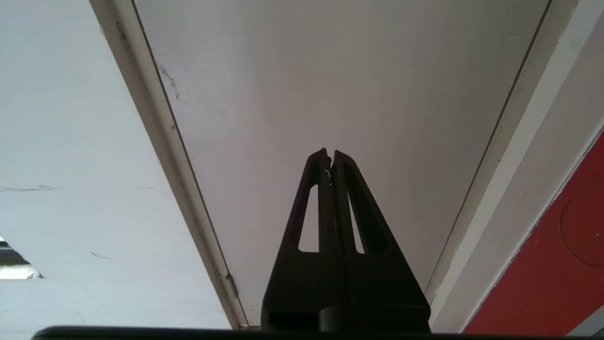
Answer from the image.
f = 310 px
From the surface at (169, 56) to the surface at (197, 193) it is 25.8 cm.
distance from the surface at (588, 236) to the surface at (278, 54) is roughly 52.9 cm
Out of the surface at (278, 54) and the surface at (206, 247), closest to the camera is the surface at (278, 54).
